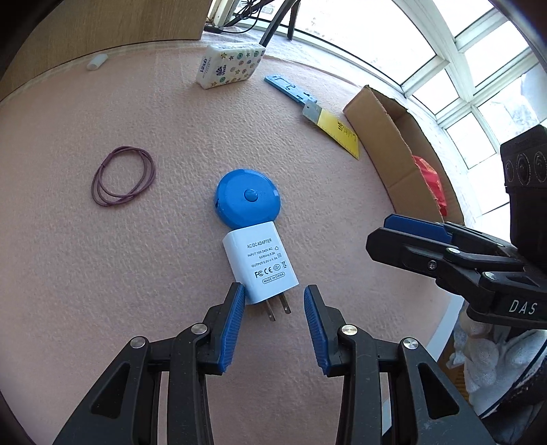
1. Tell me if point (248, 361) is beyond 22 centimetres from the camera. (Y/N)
N
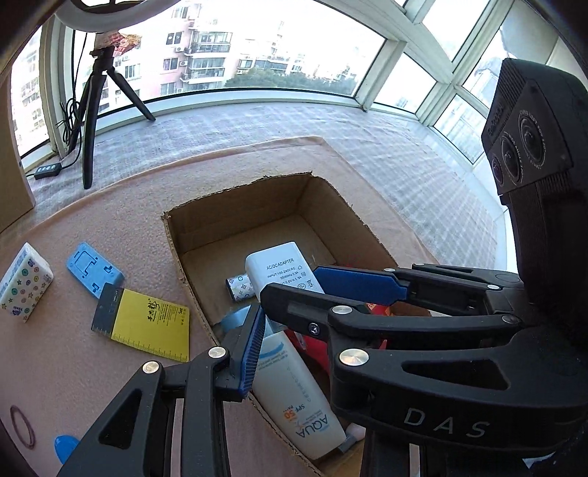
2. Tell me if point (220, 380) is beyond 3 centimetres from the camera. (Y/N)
Y
